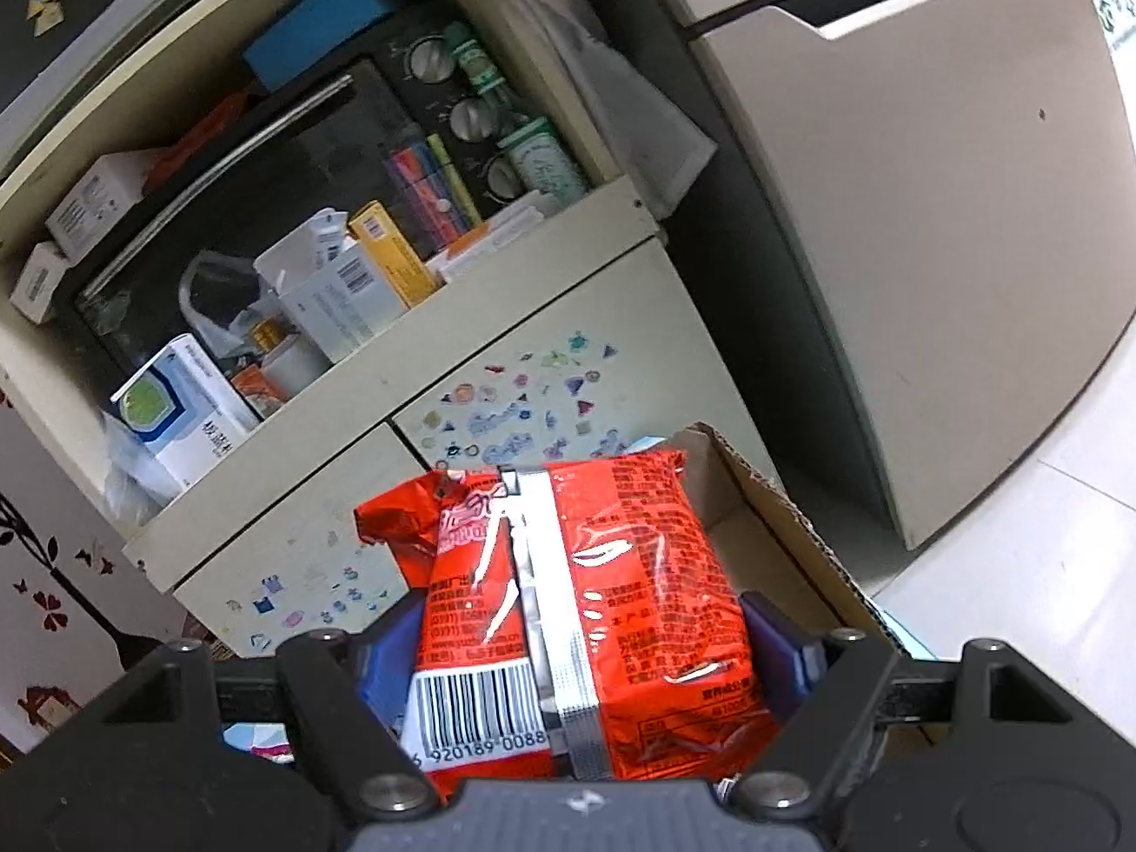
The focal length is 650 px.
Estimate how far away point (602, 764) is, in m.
0.102
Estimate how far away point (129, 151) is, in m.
0.462
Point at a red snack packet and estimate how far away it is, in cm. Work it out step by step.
Position in the image: (589, 564)
Opposite edges: (419, 640), (740, 610)
Span in pixels = √((740 - 419)² + (640 - 610)²) = 322 px
Physical span ≈ 6.0 cm
Depth = focal length × physical span / span in pixels = 650 × 6.0 / 322 = 12.1 cm
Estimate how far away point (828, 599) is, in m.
0.304
